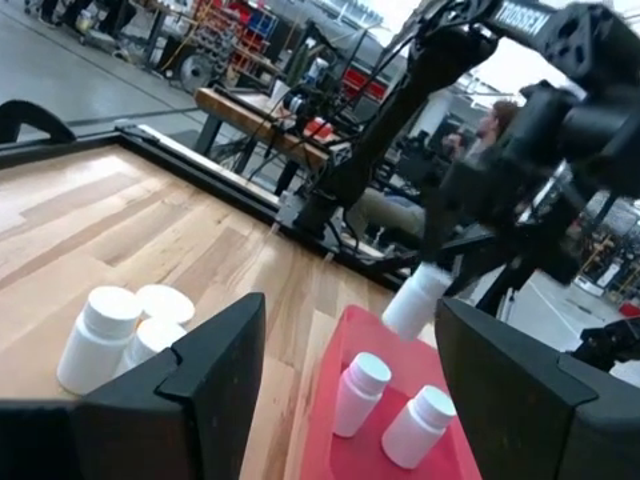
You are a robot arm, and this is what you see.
please estimate depth for point 215,46
Roughly is fine.
169 inches.
Between point 167,322 and point 194,410, which is nearer the lens?
Point 194,410.
Can you tell how far point 268,116 is from the camera? Roughly is fine.
71 inches.
How much depth separates point 79,342 from point 184,190? Roughly is fine.
17 inches.
How far from the camera would you say point 204,42 is? Roughly is fine.
171 inches.
